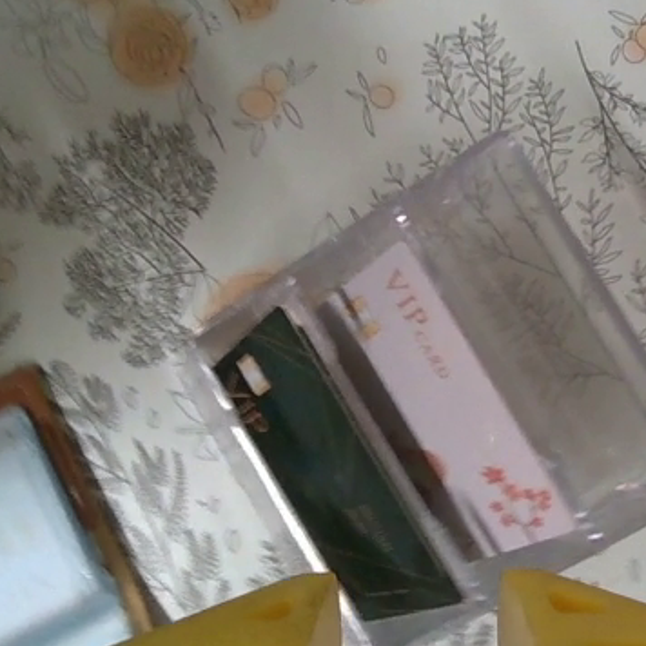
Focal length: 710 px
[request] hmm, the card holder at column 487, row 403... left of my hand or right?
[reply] right
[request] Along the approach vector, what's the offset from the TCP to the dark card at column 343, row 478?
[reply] roughly 9.3 centimetres
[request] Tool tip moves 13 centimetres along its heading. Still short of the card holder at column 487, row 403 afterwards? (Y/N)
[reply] N
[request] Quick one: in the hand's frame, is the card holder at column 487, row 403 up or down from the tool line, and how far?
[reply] 2.1 centimetres down
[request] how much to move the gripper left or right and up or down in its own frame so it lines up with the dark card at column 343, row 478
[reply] 1.9 centimetres to the left / 4.8 centimetres down
